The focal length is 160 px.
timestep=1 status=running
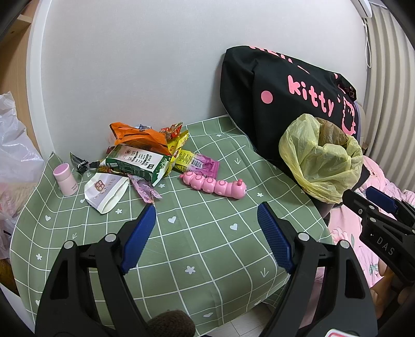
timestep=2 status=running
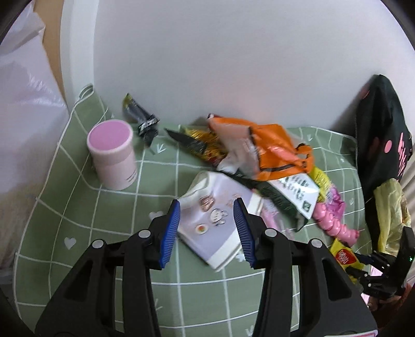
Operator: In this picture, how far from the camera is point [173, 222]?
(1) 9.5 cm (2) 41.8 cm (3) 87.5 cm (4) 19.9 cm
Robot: 1
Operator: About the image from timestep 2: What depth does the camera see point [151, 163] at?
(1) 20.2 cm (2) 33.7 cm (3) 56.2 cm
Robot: 1
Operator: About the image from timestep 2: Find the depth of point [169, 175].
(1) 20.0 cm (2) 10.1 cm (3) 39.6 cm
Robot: 1
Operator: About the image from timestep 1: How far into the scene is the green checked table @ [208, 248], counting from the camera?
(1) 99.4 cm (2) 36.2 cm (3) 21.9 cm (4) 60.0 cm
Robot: 3
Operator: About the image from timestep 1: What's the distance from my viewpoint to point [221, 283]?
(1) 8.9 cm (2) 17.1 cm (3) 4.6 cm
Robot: 2
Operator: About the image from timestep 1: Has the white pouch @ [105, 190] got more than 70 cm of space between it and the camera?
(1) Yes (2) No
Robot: 2
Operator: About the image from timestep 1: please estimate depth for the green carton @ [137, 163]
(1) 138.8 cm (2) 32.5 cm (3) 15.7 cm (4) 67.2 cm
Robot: 2
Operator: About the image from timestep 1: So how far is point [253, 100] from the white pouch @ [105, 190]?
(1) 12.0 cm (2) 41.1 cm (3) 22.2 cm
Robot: 2
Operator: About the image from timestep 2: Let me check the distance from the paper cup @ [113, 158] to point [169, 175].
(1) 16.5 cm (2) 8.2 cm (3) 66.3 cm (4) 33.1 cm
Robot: 2
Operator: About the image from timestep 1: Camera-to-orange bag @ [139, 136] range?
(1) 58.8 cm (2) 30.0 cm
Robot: 2
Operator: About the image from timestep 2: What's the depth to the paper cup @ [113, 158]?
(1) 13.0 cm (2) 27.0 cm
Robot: 1
